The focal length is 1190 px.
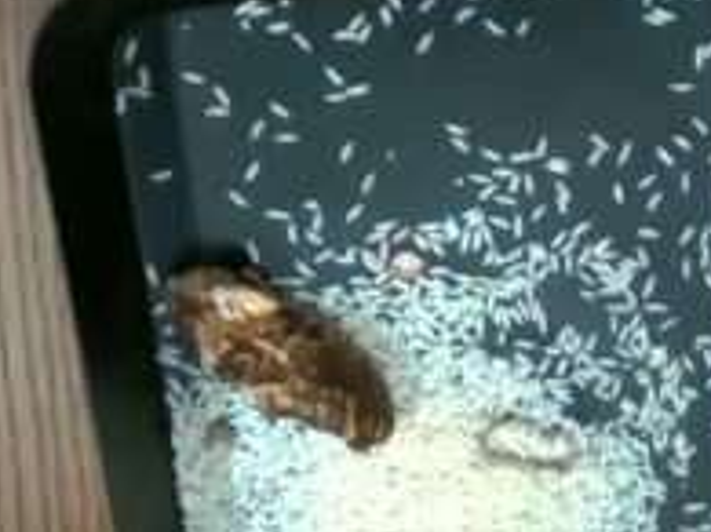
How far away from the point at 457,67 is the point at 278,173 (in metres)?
0.06

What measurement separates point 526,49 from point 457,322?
79mm

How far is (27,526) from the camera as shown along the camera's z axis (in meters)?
0.37

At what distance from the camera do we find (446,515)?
356 mm

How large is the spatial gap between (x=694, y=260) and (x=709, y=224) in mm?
11

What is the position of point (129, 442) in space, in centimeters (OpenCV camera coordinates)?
(-6.6, 5.2, 35.4)

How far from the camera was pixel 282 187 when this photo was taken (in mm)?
335

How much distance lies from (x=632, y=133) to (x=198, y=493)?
0.547 ft

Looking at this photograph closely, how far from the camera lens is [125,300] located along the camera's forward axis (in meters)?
0.35

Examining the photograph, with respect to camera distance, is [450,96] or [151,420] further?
[151,420]

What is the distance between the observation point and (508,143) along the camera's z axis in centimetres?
32.9

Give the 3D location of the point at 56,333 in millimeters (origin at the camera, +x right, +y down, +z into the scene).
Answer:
(-86, 20, 353)

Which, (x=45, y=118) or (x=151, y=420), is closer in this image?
(x=45, y=118)

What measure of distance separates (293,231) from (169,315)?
0.04m

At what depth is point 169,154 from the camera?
336 millimetres

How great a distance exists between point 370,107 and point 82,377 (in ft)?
0.38

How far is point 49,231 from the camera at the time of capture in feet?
1.13

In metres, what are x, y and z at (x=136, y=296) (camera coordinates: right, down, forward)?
(-0.062, 0.009, 0.347)

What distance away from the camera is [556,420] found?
34.8cm

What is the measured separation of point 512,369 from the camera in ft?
1.13
